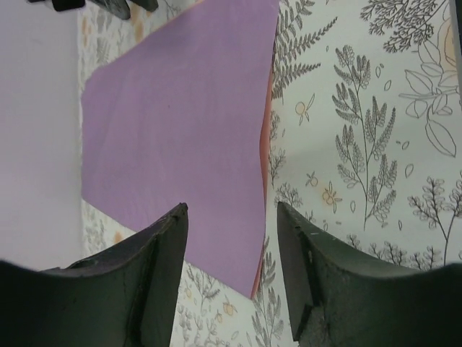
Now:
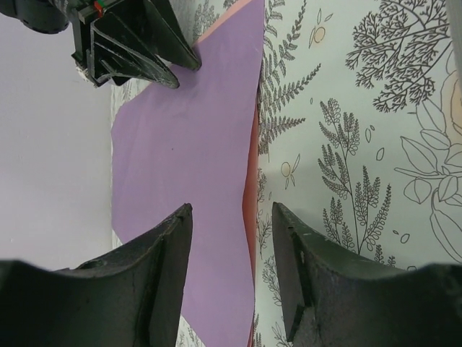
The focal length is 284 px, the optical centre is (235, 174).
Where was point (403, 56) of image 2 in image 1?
[409, 8]
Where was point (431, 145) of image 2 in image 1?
[428, 74]
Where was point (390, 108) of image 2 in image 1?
[397, 49]
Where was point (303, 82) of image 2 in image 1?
[319, 33]
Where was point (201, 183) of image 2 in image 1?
[205, 134]
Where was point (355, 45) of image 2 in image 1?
[369, 1]
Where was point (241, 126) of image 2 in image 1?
[253, 76]
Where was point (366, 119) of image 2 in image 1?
[376, 60]
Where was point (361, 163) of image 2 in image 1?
[371, 94]
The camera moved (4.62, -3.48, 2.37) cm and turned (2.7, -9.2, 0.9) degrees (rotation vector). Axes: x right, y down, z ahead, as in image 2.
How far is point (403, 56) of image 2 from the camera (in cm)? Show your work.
In image 1: (409, 8)
Lens distortion: small
Without the rotation = (409, 8) rotated by (-2.7, 9.2, -0.9) degrees = (470, 4)
Parallax in x = 470 - 403 = 67 px
Pixels from centre = 470 - 235 = 235 px
Depth = (focal length * move right - pixels from centre * move ahead) / parallax = (284 * 4.62 - 235 * 2.37) / 67 = (1312.08 - 556.95) / 67 = 755.13 / 67 = 11.3 cm
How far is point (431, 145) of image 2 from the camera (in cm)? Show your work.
In image 1: (428, 74)
Lens distortion: small
Without the rotation = (428, 74) rotated by (-2.7, 9.2, -0.9) degrees = (497, 73)
Parallax in y = 73 - 145 = -72 px
Pixels from centre = 73 - 174 = -101 px
Depth = (focal length * move down - pixels from centre * move ahead) / parallax = (284 * (-3.48) - (-101) * 2.37) / (-72) = (-988.32 - (-239.37)) / (-72) = -748.95 / (-72) = 10.4 cm
